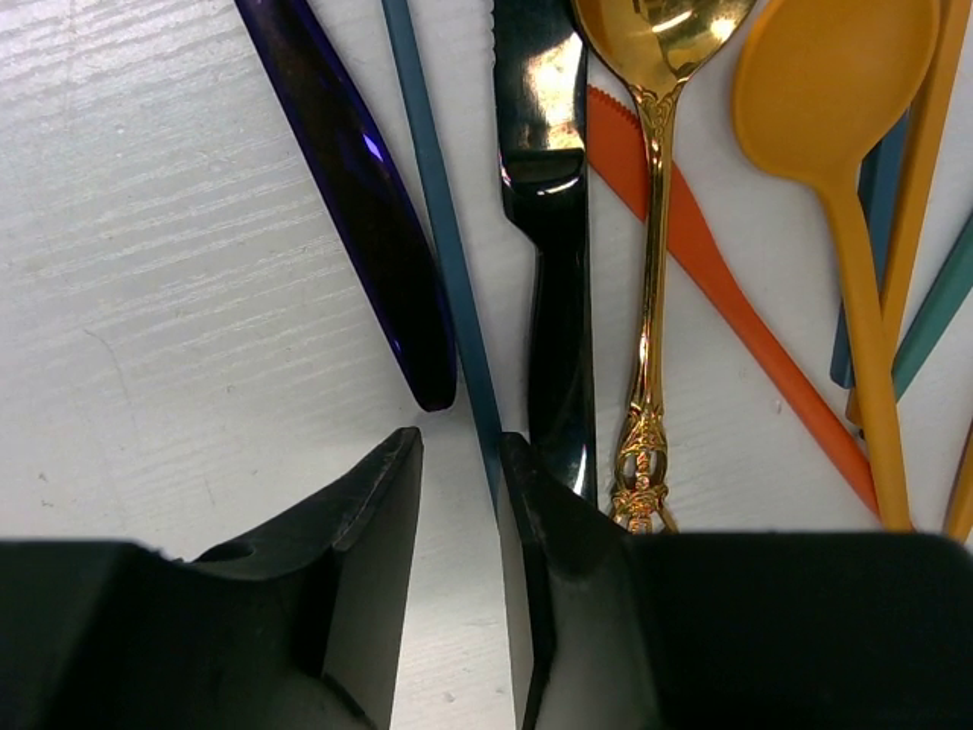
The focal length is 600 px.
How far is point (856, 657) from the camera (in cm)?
3.0
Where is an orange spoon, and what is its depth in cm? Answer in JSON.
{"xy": [832, 69], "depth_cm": 11.5}
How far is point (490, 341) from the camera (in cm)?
14.3
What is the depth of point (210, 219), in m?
0.125
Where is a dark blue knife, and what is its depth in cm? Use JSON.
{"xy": [345, 152], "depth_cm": 12.0}
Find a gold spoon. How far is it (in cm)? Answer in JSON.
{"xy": [654, 41], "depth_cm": 10.9}
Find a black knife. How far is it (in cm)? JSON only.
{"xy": [541, 57], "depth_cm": 11.6}
